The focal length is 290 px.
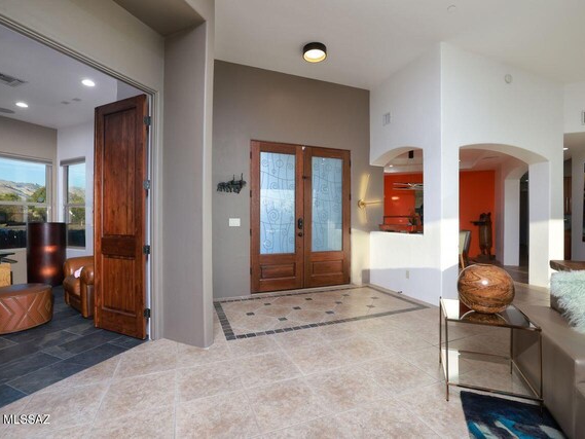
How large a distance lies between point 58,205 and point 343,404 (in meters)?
7.10

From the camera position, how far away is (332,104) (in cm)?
518

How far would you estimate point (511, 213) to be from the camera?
759cm

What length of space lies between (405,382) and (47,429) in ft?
7.71

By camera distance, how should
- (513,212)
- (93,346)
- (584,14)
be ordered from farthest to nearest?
(513,212), (584,14), (93,346)

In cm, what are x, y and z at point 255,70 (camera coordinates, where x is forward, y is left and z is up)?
(464, 60, 241)

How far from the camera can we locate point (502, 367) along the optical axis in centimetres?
238

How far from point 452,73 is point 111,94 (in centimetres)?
532

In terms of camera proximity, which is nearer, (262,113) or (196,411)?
(196,411)

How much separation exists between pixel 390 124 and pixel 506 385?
401 centimetres

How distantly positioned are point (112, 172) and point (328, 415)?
308 cm

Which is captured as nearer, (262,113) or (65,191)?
(262,113)

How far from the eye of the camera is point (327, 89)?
516 cm

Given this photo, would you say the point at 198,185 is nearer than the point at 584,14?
Yes

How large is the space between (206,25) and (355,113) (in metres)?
3.28

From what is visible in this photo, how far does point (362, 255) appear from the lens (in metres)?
5.37

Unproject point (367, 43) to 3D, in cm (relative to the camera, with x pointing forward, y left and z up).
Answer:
(406, -106, 248)

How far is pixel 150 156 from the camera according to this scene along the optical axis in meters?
2.97

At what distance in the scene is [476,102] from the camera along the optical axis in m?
4.20

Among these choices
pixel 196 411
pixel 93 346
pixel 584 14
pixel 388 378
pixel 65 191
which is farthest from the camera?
pixel 65 191

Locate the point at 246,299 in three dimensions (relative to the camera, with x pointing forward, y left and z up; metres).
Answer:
(4.38, 0.71, -1.22)

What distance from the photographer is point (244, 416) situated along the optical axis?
70.9 inches

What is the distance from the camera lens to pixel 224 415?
181 centimetres
